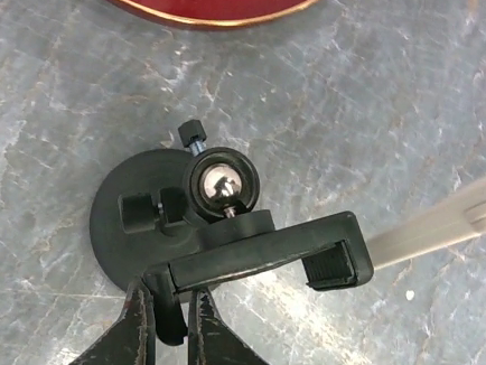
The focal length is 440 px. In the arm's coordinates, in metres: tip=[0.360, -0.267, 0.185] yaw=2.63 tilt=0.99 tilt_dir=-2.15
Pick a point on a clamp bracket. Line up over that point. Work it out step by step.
Clamp bracket: at (270, 254)
Where the gripper would land: (152, 288)
Error right in the image ≈ 0.027 m
Error up in the image ≈ 0.012 m
Image right, in the arm's axes = (cos(yaw), sin(yaw)) = (cos(2.63), sin(2.63)) = (-0.872, 0.490)
Image up, in the arm's axes = (-sin(yaw), cos(yaw)) = (-0.490, -0.872)
Move = error right × image right + error up × image up = 0.027 × (-0.872, 0.490) + 0.012 × (-0.490, -0.872) = (-0.029, 0.003) m
Goal = tip + move = (0.360, -0.267) + (-0.029, 0.003) = (0.331, -0.264) m
Length of the move = √((-0.029)² + 0.003²) = 0.029 m
Lined up already (within 0.02 m)? 0.029 ≥ 0.02, so no
